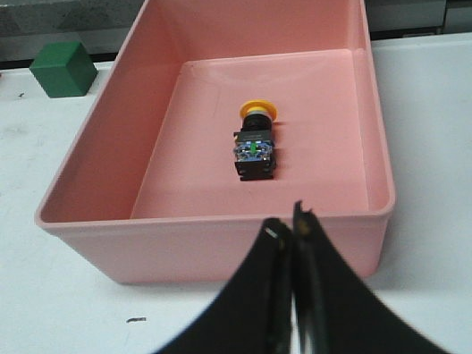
Compared with the jaws, is the pink bin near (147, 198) on the left or the right?
Left, I think.
Camera-to-pink bin range?
422 mm.
